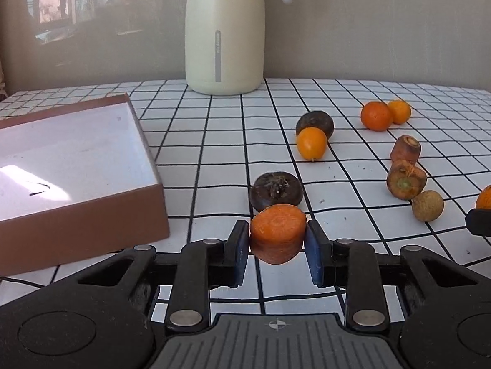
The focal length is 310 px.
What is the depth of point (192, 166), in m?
0.299
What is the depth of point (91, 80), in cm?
56.7
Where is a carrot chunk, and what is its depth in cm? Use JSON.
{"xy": [278, 232], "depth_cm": 13.0}
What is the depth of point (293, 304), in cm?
16.9
